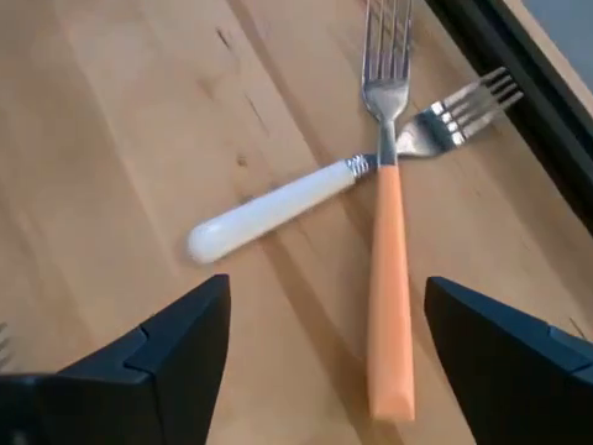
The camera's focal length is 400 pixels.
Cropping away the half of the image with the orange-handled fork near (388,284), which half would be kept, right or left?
left
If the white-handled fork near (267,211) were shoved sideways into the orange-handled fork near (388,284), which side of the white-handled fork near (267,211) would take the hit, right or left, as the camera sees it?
right
